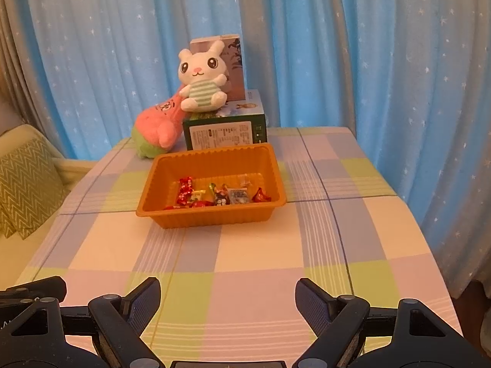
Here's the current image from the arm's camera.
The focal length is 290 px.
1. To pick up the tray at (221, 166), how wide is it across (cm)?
Approx. 26.8 cm.
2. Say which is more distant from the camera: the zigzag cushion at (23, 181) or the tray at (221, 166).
The zigzag cushion.
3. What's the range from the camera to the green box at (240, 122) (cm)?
Approx. 65.8 cm.
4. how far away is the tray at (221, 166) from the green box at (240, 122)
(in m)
Approx. 0.116 m.
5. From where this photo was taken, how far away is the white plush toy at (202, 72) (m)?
Approx. 0.627 m.
